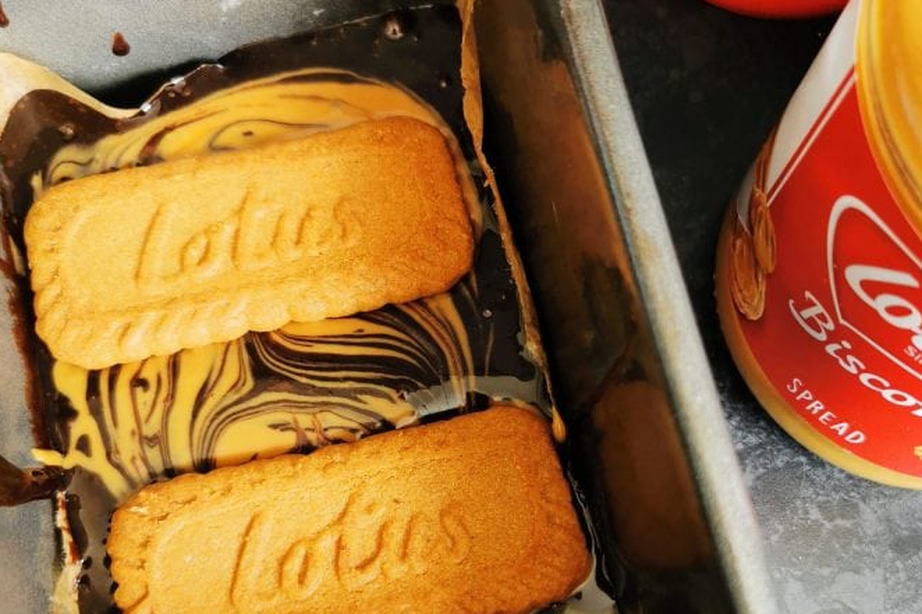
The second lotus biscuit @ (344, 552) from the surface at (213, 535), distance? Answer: About 2.2 centimetres
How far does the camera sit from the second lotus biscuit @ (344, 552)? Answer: About 23.7 centimetres
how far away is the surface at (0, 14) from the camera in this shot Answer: About 23.7 centimetres
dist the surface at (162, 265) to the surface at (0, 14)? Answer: About 4.7 centimetres
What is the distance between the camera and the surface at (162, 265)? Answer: About 24.9 centimetres
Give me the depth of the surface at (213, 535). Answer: About 23.9 centimetres
